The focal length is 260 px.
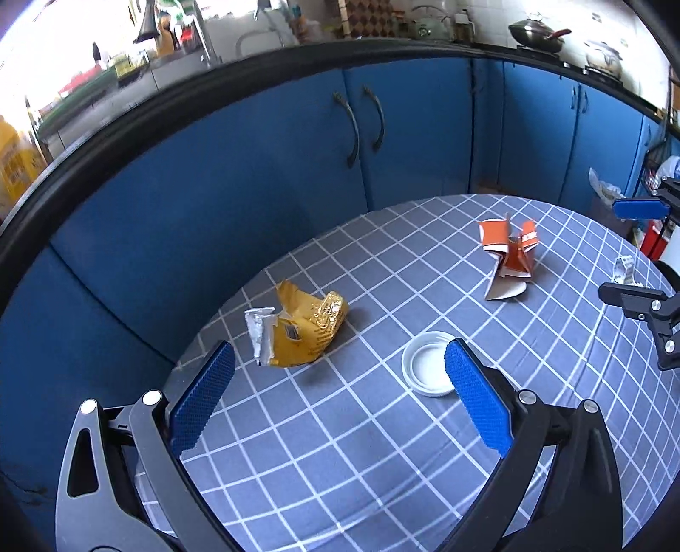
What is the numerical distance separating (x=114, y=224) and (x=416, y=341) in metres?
0.241

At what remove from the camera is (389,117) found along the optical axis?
0.374 metres

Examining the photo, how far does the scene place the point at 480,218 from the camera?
22.8 cm

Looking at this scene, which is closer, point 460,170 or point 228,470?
point 228,470

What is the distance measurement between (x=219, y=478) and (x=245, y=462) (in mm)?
24

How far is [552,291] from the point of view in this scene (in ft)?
0.523

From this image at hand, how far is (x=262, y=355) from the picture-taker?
5.48 inches

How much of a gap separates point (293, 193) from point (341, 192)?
88mm

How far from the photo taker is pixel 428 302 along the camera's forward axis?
180 mm

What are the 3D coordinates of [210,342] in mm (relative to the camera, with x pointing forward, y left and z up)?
(188, 103, -55)

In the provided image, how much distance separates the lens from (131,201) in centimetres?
15.6

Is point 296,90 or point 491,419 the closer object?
point 491,419

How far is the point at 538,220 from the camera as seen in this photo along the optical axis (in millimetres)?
212

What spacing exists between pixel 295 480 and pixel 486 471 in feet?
0.355

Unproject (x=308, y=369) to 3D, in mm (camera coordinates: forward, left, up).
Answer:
(163, 20, -62)

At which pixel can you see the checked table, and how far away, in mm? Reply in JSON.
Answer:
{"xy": [382, 467], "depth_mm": 114}

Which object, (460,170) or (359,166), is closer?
(359,166)

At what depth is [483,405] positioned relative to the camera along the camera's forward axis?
0.230ft
